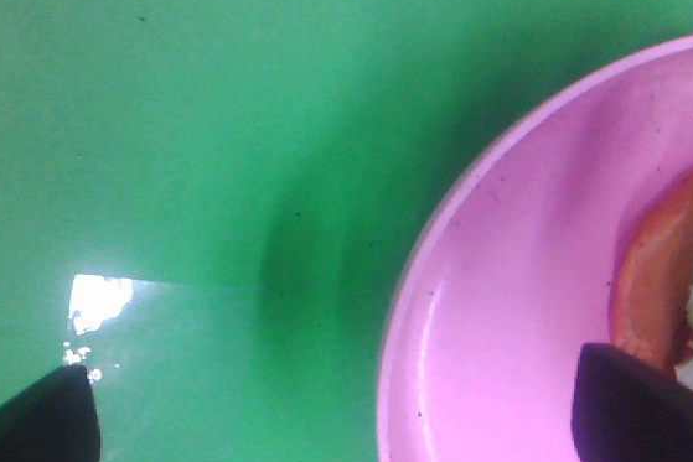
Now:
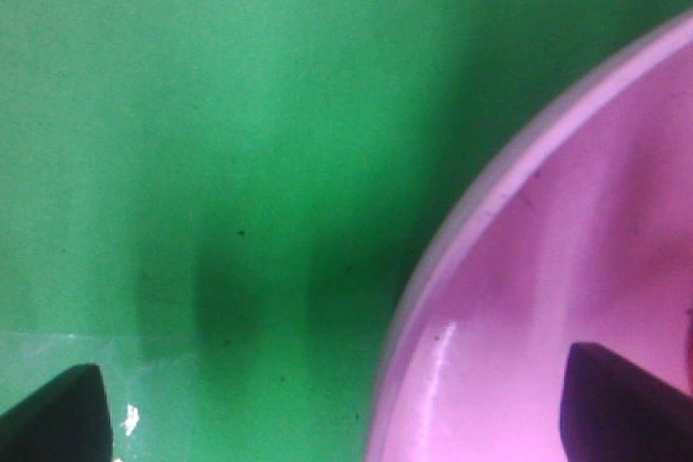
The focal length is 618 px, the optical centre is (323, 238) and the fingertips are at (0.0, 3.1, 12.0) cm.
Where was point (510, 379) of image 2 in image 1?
[483, 329]
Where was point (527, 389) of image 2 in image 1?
[492, 336]
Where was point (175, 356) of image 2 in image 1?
[243, 302]
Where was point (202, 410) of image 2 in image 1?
[258, 347]
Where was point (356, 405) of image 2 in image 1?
[371, 347]
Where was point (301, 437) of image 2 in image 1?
[330, 371]
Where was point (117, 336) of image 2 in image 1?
[204, 285]
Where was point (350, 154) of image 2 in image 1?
[378, 159]
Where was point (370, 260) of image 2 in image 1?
[386, 238]
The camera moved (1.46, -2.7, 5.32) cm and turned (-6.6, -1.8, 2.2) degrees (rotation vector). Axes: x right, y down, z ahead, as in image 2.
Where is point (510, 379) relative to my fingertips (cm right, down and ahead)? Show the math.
Same point in image 1: (483, 329)
Lens distortion: small
With the camera's turn undone = (483, 329) rotated by (6.6, 1.8, -2.2) degrees = (504, 251)
Shift in y = 251 - 379 = -128 px
Pixels from centre = 251 - 238 = 13 px
Depth = (focal length · move down - pixels from centre · move ahead) / shift = (618 · (-2.7) - 13 · 5.32) / (-128) = (-1668.6 - 69.16) / (-128) = -1737.76 / (-128) = 13.6 cm
Right of the camera = (x - centre x) · depth / focal length = (510 - 323) · 13.6 / 618 = 4.1 cm
Down from the camera = (y - centre y) · depth / focal length = (379 - 238) · 13.6 / 618 = 3.1 cm
From the fingertips = (right, down, depth) - fingertips = (4.1, 3.1, 13.6) - (0.0, 3.1, 12.0) = (4.1, 0.0, 1.6) cm
If I closed now, would that point be between the fingertips? maybe
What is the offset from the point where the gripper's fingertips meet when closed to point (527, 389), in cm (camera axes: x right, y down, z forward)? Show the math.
Same point in image 1: (492, 336)
Lens distortion: small
With the camera's turn undone = (492, 336) rotated by (6.6, 1.8, -2.2) degrees = (513, 258)
Shift in y = 258 - 389 = -131 px
Pixels from centre = 258 - 238 = 20 px
Depth = (focal length · move down - pixels from centre · move ahead) / shift = (618 · (-2.7) - 20 · 5.32) / (-131) = (-1668.6 - 106.4) / (-131) = -1775 / (-131) = 13.5 cm
Right of the camera = (x - centre x) · depth / focal length = (527 - 323) · 13.5 / 618 = 4.5 cm
Down from the camera = (y - centre y) · depth / focal length = (389 - 238) · 13.5 / 618 = 3.3 cm
From the fingertips = (right, down, depth) - fingertips = (4.5, 3.3, 13.5) - (0.0, 3.1, 12.0) = (4.5, 0.2, 1.5) cm
If I closed now, would that point be between the fingertips? maybe
